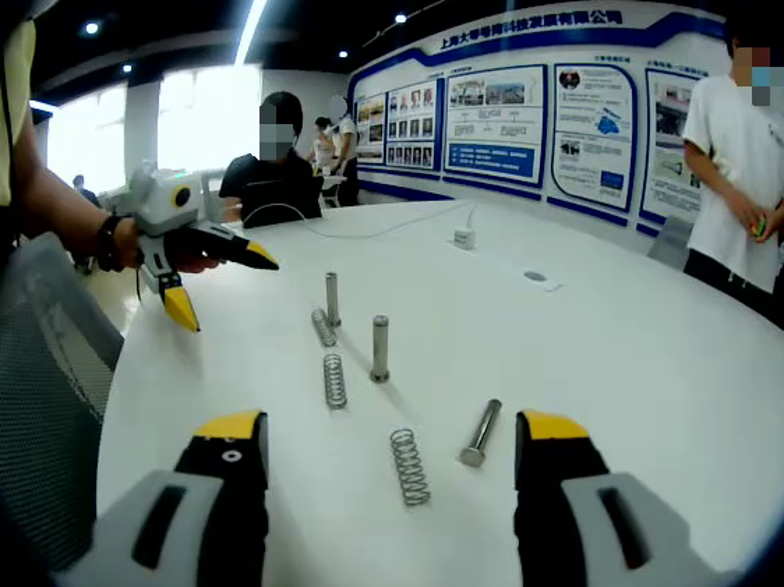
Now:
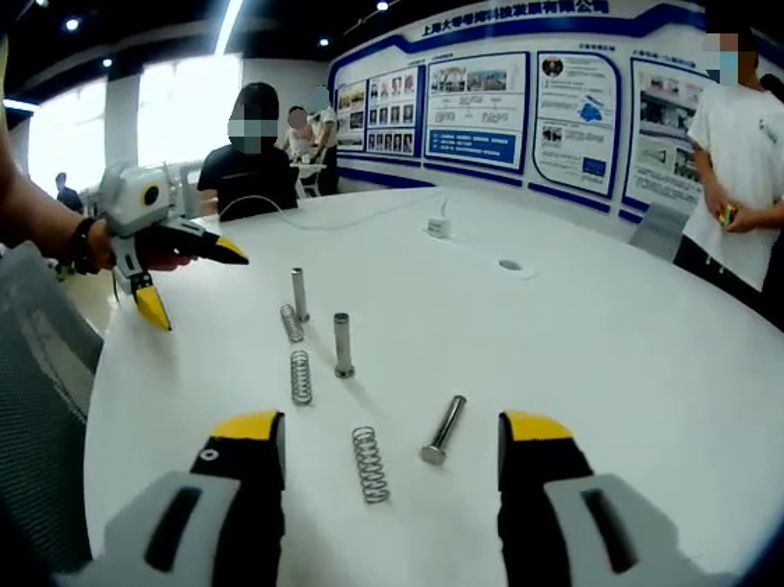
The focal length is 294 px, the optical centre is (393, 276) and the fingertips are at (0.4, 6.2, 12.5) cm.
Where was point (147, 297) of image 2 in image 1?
[175, 297]
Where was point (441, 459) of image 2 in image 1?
[480, 460]
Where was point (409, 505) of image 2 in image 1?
[447, 506]
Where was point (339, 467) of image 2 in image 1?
[376, 470]
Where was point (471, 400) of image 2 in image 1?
[504, 403]
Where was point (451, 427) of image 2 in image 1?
[488, 429]
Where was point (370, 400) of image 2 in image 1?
[404, 403]
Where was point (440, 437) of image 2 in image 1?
[478, 439]
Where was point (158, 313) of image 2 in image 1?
[187, 313]
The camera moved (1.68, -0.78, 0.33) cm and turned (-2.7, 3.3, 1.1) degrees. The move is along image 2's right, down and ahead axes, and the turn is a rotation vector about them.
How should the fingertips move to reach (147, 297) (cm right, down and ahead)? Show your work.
Match in image 1: (175, 297)
Lens distortion: too large to triangulate
Depth ≈ 19.8 cm
Right of the camera ≈ -22.4 cm
Down from the camera ≈ 1.9 cm
Offset = (right, down, depth) - fingertips = (-22.4, 1.9, 19.8) - (0.4, 6.2, 12.5) = (-22.8, -4.3, 7.3) cm
Would the fingertips close on that exact spot? no
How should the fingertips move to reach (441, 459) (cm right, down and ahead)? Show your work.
Match in image 1: (480, 460)
Lens distortion: too large to triangulate
Depth ≈ 15.7 cm
Right of the camera ≈ 3.0 cm
Down from the camera ≈ 11.5 cm
Offset = (right, down, depth) - fingertips = (3.0, 11.5, 15.7) - (0.4, 6.2, 12.5) = (2.6, 5.3, 3.2) cm
Would the fingertips close on that exact spot? no
